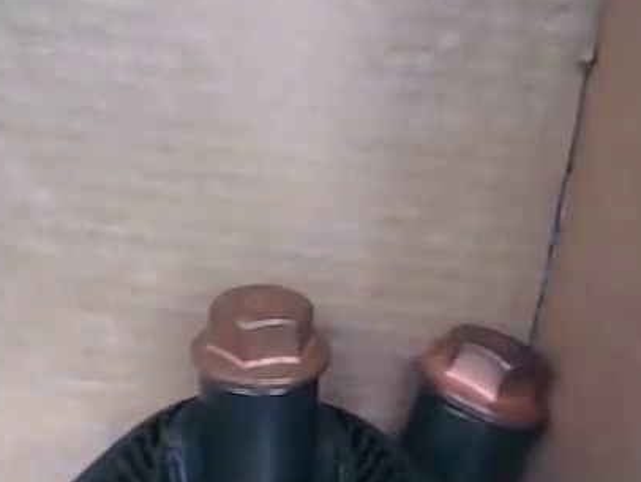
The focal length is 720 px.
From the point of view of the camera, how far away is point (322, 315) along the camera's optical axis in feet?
0.400

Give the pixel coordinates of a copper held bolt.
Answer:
[261, 338]

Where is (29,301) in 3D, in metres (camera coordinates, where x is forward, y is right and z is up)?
(0.123, -0.050, -0.010)

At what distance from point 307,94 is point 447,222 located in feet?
0.100

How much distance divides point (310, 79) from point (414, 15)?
0.019 metres

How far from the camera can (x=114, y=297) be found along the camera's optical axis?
4.83 inches

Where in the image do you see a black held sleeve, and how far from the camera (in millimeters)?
(258, 479), 107 millimeters

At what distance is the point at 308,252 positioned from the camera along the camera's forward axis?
0.393ft

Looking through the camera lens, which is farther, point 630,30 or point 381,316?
point 381,316

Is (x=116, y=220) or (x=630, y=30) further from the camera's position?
(x=116, y=220)

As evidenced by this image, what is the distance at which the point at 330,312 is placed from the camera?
0.399 feet

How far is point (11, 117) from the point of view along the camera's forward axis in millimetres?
118

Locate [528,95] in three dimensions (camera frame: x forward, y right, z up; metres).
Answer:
(0.113, 0.032, 0.023)

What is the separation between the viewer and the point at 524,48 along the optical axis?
0.368 ft

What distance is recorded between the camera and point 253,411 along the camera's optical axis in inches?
4.09

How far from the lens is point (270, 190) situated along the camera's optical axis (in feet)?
0.387

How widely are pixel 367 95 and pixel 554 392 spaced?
55 millimetres

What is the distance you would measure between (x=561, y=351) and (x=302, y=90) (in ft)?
0.187
